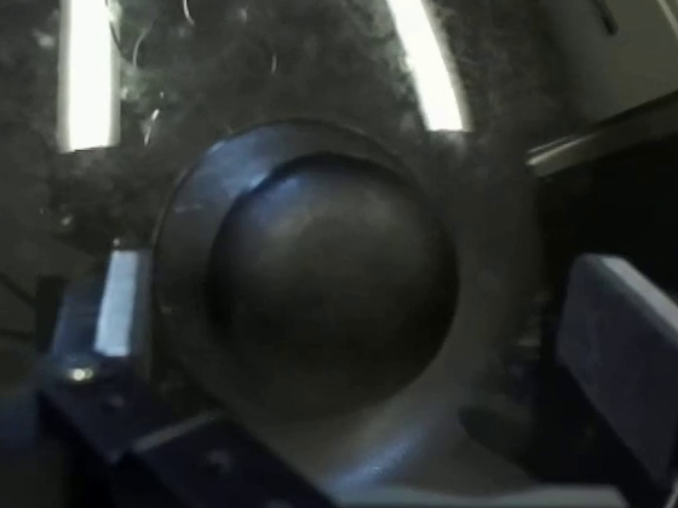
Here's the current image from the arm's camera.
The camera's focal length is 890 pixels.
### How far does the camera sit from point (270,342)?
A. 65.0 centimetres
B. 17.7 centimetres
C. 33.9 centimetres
B

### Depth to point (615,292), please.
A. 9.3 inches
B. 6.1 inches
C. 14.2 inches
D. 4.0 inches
B

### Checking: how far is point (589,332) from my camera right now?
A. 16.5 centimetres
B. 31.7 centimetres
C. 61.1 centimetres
A

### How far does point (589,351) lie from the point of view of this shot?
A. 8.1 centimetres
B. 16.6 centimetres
B

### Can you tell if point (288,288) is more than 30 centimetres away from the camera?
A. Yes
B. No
B

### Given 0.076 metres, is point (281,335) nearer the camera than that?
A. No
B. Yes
A

